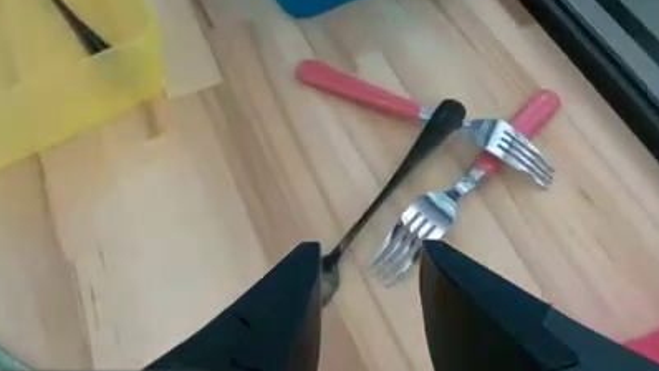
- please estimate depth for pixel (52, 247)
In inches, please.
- about 12.9 inches
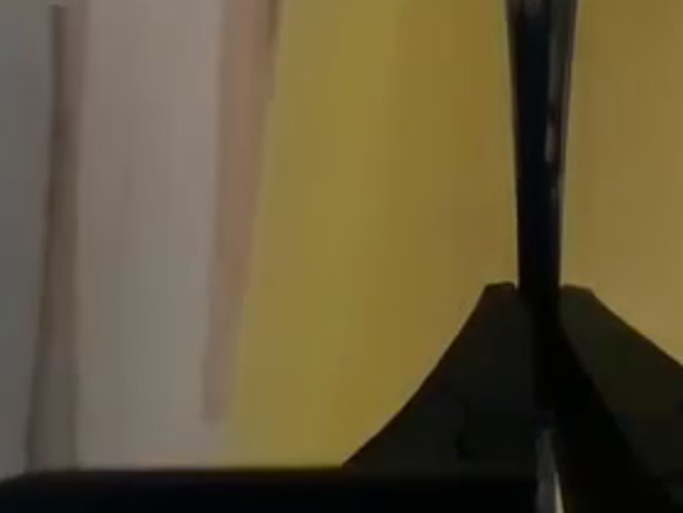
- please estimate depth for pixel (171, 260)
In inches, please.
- about 10.2 inches
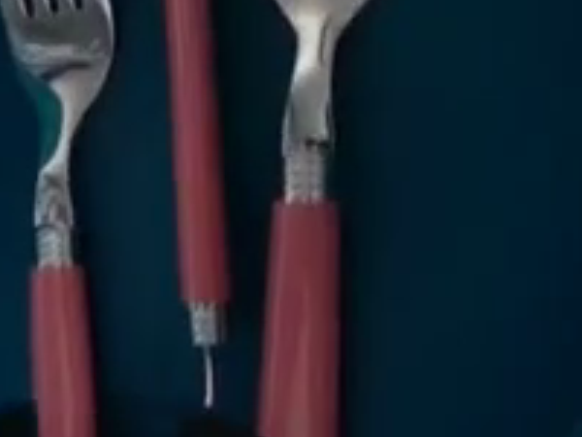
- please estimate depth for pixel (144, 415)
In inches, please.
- about 8.4 inches
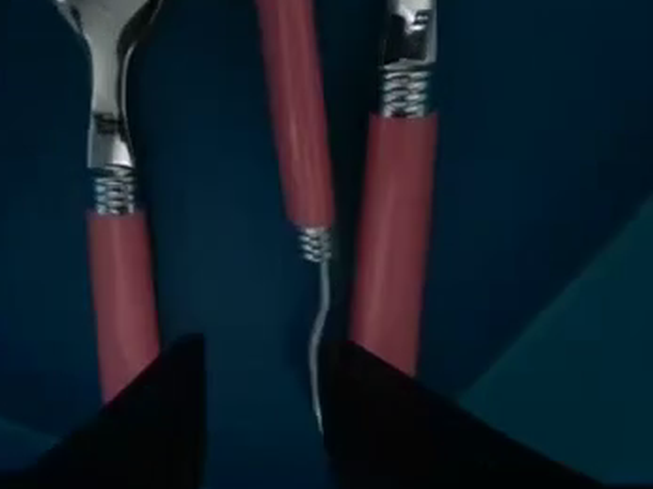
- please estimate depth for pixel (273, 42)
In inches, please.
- about 4.3 inches
